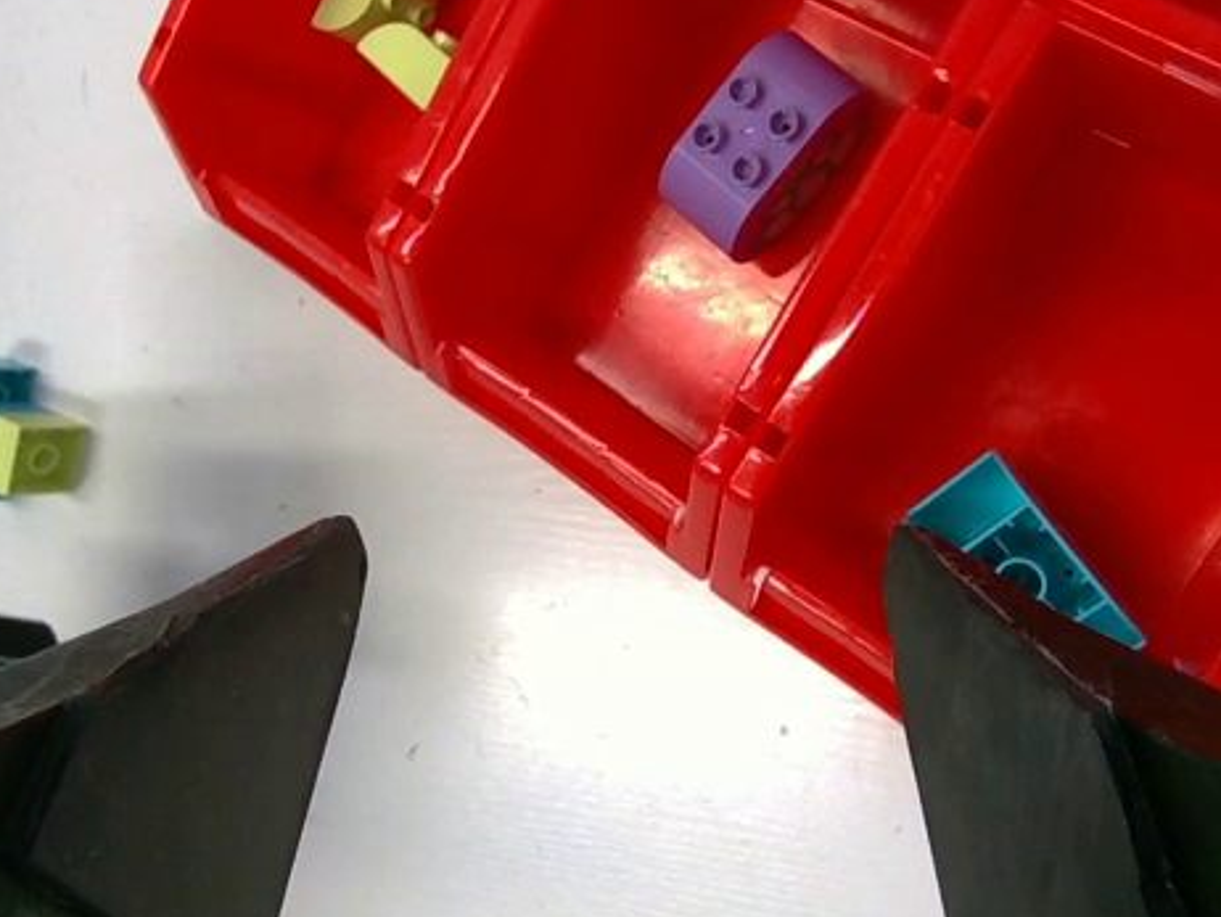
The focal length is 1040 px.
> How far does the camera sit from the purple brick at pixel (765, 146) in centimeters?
29.4 cm
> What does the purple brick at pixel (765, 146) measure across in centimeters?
6.1 cm
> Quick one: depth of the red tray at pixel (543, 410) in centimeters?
32.0 cm
